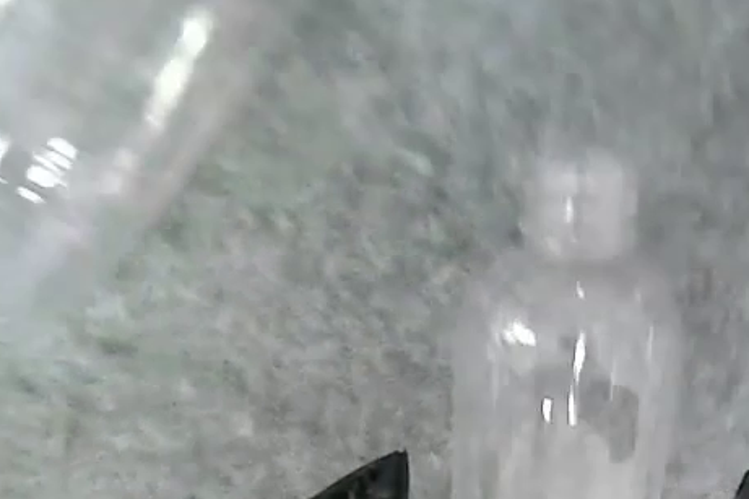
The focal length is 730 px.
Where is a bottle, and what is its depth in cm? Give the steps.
Location: (566, 347)
Endpoints: (454, 439), (670, 443)
Apparent size = √((670 − 454)² + (443 − 439)²) = 216 px
True size ≈ 4.9 cm
Depth = focal length × true size ÷ apparent size = 730 × 4.9 ÷ 216 = 16.6 cm
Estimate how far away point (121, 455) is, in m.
0.17
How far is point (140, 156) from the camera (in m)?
0.14
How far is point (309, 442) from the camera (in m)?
0.17
